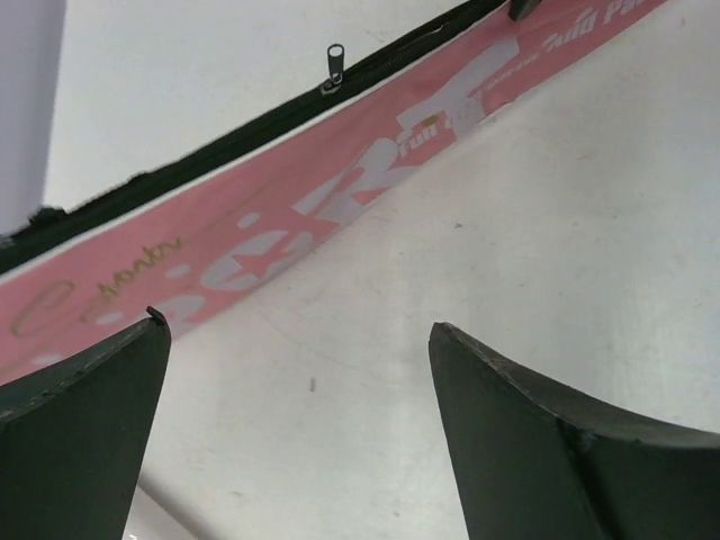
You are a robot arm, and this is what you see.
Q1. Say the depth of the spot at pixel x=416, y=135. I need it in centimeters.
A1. Maybe 34.1 centimeters.

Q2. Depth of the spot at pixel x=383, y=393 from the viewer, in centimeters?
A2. About 41.4 centimeters.

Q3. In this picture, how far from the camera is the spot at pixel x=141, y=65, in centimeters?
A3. 53.7 centimeters from the camera.

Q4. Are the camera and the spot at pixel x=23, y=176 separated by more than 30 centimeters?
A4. yes

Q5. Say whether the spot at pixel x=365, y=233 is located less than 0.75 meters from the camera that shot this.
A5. yes

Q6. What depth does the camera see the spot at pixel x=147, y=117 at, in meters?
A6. The spot at pixel x=147, y=117 sits about 0.523 meters away.

